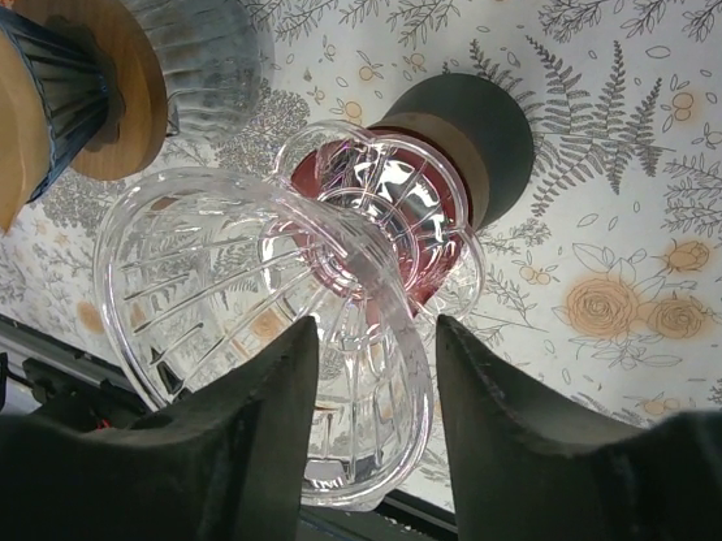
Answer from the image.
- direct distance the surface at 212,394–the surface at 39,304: 23.9 inches
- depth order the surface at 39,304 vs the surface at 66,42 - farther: The surface at 39,304
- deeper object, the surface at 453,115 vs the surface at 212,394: The surface at 453,115
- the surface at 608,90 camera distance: 10.0 inches
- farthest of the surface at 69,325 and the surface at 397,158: The surface at 69,325
